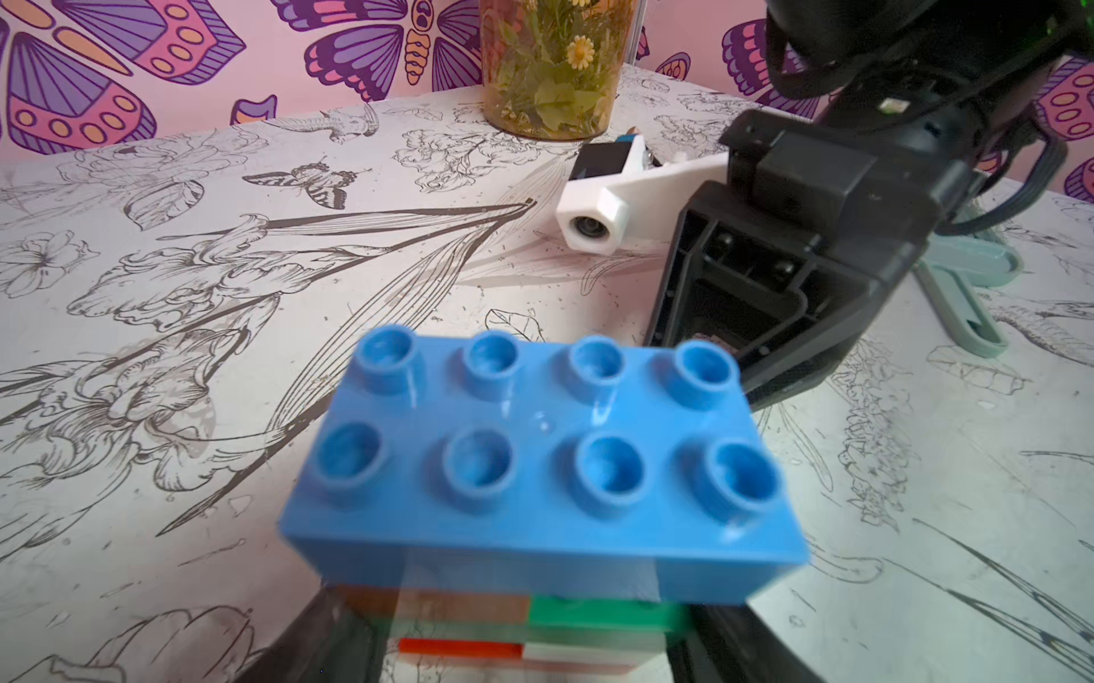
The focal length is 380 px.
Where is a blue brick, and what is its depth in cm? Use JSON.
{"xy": [647, 518], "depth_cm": 4.9}
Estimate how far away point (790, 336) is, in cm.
12.3
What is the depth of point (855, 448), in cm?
17.2
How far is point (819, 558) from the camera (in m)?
0.14
